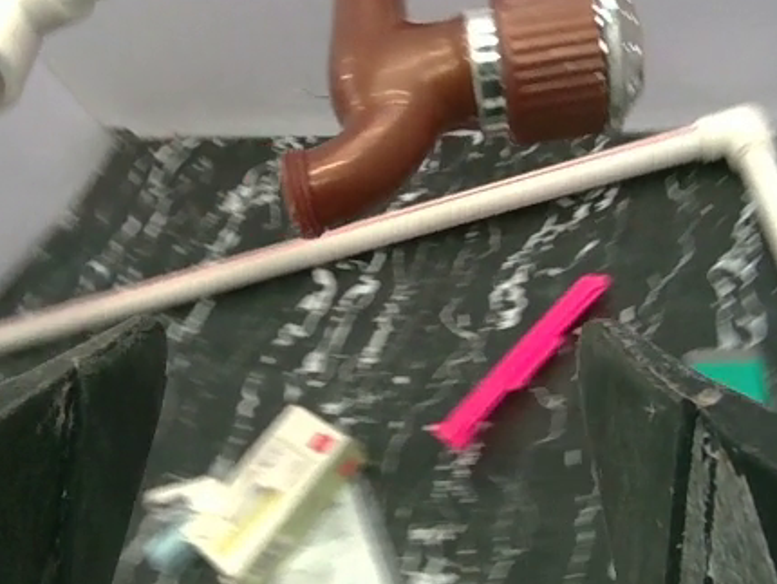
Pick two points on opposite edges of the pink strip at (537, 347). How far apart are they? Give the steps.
Actual span ≈ 16.3 cm
Edge pixels: (445, 442), (608, 276)
Span in the image = √((608 - 445)² + (442 - 276)²) = 233 px
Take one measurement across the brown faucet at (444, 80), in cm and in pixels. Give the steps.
Actual span ≈ 6.7 cm
Edge pixels: (331, 62), (627, 110)
Span in the image = √((627 - 331)² + (110 - 62)²) = 300 px
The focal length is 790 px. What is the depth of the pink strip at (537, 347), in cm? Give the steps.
Distance = focal length × actual span / span in the image = 790 × 16.3 / 233 = 55.3 cm
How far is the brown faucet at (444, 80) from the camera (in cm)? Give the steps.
Distance = focal length × actual span / span in the image = 790 × 6.7 / 300 = 17.6 cm
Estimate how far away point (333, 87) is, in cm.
18.0
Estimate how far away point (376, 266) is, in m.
0.659
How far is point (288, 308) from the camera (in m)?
0.666
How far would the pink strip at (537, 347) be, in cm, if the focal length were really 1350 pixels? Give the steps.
Distance = focal length × actual span / span in the image = 1350 × 16.3 / 233 = 94.4 cm
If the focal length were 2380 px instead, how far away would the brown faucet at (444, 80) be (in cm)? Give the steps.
Distance = focal length × actual span / span in the image = 2380 × 6.7 / 300 = 53.2 cm
